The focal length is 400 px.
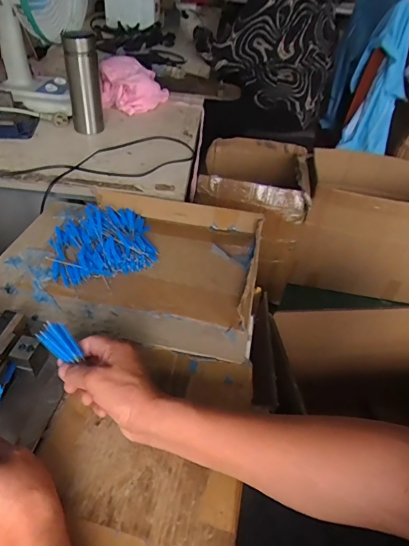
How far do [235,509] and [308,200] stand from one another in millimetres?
1095

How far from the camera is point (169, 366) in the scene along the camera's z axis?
50.9 cm

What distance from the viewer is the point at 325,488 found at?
1.115 feet

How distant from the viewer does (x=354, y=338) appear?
1.015 m

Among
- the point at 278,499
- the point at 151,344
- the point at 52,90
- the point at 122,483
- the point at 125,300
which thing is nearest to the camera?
the point at 278,499

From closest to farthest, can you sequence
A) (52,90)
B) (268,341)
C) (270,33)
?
(268,341) < (52,90) < (270,33)

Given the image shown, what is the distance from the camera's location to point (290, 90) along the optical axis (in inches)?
63.45

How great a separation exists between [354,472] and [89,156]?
0.774 m

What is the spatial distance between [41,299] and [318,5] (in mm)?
1630

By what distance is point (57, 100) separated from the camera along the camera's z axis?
101.3 centimetres

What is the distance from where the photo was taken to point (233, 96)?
123.3 centimetres

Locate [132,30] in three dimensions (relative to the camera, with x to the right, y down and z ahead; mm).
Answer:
(-332, -1118, 1867)

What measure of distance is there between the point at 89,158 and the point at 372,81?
4.894 ft

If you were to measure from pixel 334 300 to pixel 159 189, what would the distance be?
1142 mm

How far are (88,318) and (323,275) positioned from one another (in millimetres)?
1363

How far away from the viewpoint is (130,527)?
0.380 metres

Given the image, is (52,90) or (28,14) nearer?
(28,14)

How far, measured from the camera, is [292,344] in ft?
3.448

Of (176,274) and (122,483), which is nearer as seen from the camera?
(122,483)

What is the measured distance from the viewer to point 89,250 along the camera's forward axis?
636 mm

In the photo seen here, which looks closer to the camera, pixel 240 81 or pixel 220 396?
pixel 220 396

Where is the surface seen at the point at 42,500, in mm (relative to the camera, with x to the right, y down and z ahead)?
(-135, 189, 337)

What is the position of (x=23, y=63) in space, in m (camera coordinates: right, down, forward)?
(-0.460, -0.530, 1.025)
